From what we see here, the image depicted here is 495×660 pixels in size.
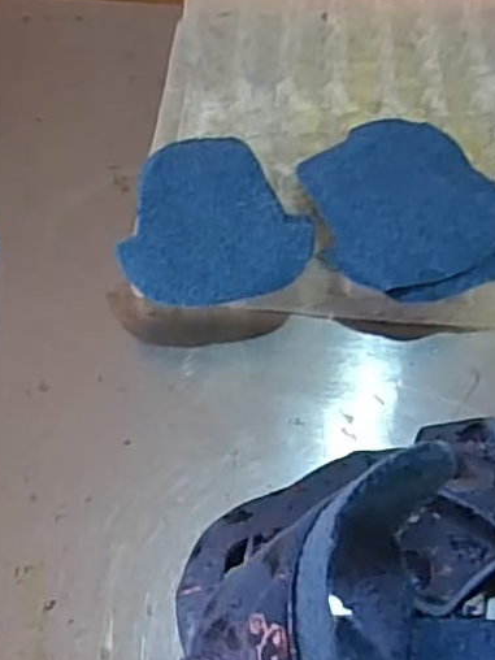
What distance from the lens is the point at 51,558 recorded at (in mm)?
429

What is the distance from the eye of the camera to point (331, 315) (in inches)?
21.40

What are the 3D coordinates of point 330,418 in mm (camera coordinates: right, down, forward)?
(52, 57, 490)

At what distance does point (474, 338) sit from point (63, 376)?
0.921 feet

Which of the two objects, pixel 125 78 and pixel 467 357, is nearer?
pixel 467 357

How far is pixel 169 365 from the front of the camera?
516 millimetres

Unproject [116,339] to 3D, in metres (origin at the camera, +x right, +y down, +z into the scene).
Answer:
(-0.091, 0.007, 0.530)

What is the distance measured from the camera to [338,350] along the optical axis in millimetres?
526

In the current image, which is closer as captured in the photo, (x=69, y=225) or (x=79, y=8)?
(x=69, y=225)

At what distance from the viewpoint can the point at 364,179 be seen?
0.58 metres

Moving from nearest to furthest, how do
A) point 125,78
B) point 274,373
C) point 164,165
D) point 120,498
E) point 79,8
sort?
point 120,498
point 274,373
point 164,165
point 125,78
point 79,8

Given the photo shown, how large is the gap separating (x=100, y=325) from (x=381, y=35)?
40.5 centimetres

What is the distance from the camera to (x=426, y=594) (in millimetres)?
405

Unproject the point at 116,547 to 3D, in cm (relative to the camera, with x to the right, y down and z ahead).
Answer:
(-7.6, 12.6, 43.6)

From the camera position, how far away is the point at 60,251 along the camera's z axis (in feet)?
1.92

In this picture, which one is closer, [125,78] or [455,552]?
[455,552]

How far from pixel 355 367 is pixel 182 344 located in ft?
0.38

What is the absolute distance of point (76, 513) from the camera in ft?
1.47

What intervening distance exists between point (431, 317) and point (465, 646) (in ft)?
0.75

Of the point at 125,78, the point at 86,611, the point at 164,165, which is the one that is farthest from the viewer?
the point at 125,78

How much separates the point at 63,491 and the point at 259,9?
1.729ft

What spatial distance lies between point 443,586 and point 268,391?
16.4cm

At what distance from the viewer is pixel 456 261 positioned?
0.53 m
